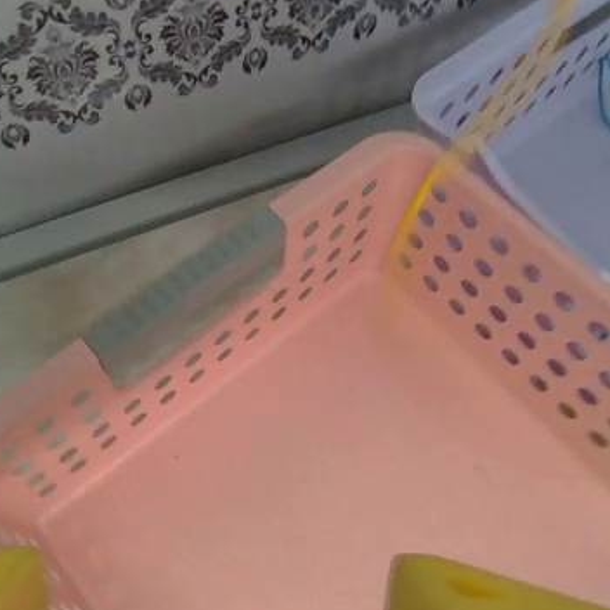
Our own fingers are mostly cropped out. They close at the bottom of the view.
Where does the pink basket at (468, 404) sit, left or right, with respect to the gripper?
right
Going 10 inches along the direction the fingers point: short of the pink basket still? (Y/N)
N
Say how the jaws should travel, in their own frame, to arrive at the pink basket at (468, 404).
4.2 inches to the right; 3.2 inches down; 7.1 inches forward
